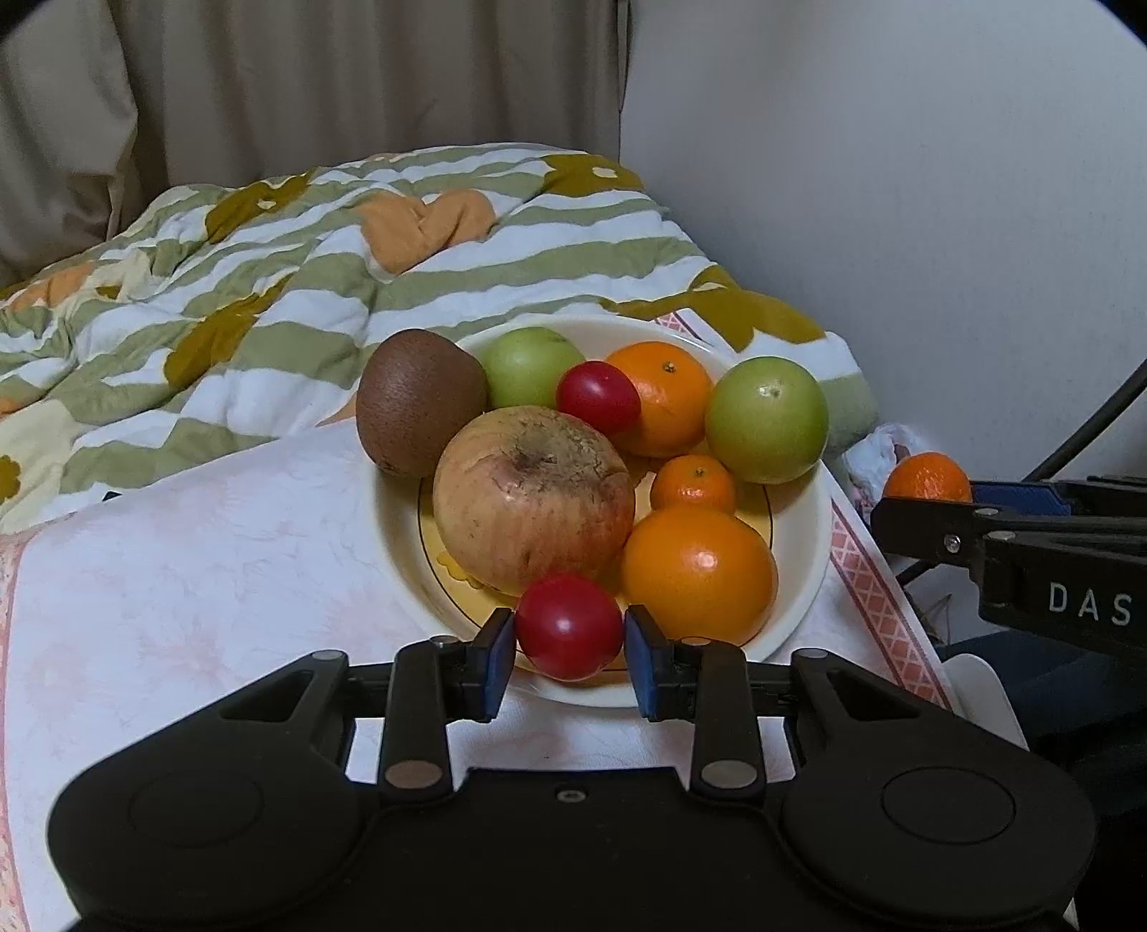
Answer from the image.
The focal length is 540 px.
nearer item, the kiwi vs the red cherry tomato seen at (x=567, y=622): red cherry tomato
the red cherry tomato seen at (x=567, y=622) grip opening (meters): 0.031
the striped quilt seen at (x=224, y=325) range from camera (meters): 0.546
